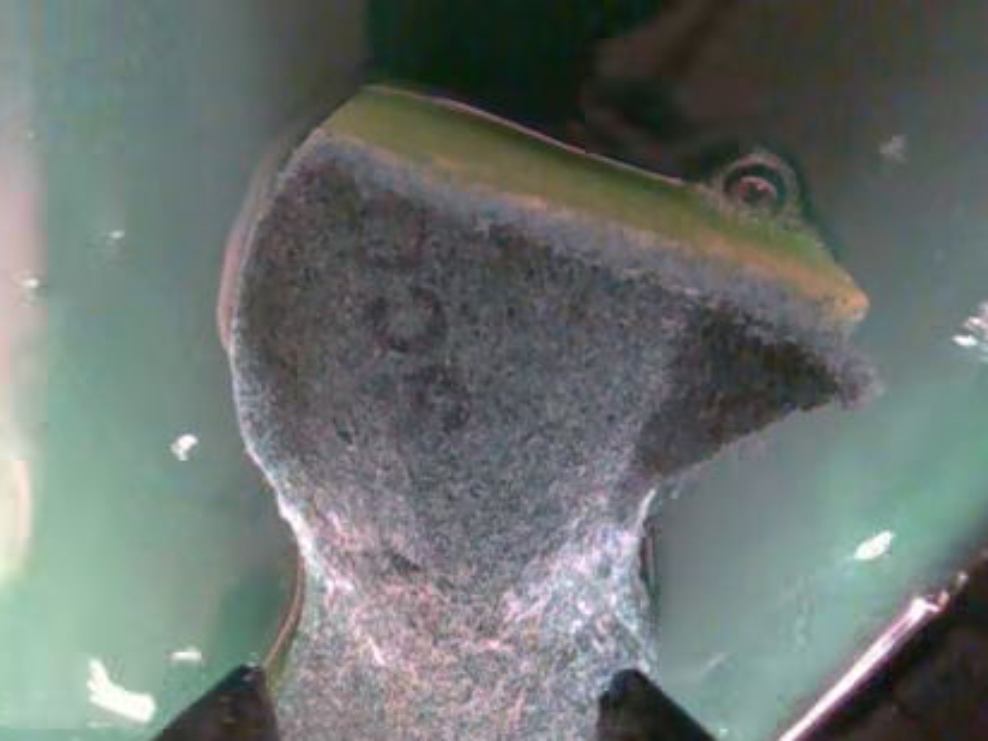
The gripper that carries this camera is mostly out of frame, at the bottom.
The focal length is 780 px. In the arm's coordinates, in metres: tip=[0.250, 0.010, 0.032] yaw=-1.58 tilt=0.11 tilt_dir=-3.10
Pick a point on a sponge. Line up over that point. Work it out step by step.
Sponge: at (531, 320)
Spot straight below the gripper: (431, 518)
Error right in the picture: about 0.011 m
Error up in the picture: about 0.047 m
Picture right, in the arm's axes = (cos(yaw), sin(yaw)) = (cos(-1.58), sin(-1.58)) = (-0.009, -1.000)
Picture up, in the arm's axes = (-sin(yaw), cos(yaw)) = (1.000, -0.009)
Move = error right * picture right + error up * picture up = 0.011 * (-0.009, -1.000) + 0.047 * (1.000, -0.009) = (0.047, -0.011) m
Target = tip + move = (0.250, 0.010) + (0.047, -0.011) = (0.297, -0.001) m
Length of the move = sqrt(0.047^2 + (-0.011)^2) = 0.048 m
Lined up before moving (within 0.02 m)? 0.048 >= 0.02, so no
